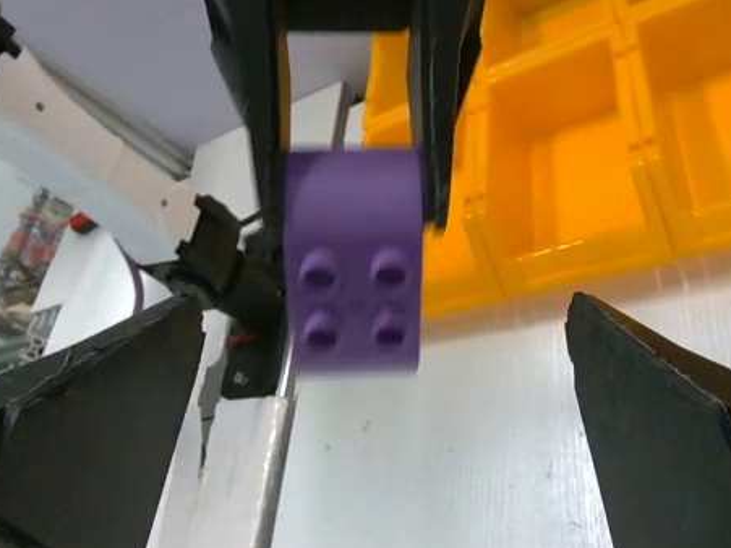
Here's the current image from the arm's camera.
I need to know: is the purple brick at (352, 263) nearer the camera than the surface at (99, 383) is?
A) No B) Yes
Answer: A
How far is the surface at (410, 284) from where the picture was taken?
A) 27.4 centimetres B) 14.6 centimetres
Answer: B
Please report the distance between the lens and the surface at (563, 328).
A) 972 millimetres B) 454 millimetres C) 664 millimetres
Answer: B
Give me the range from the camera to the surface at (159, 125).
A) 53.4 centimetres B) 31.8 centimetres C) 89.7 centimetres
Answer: C
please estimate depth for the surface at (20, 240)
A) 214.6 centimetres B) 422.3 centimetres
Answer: A
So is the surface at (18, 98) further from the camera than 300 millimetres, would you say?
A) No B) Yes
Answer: B
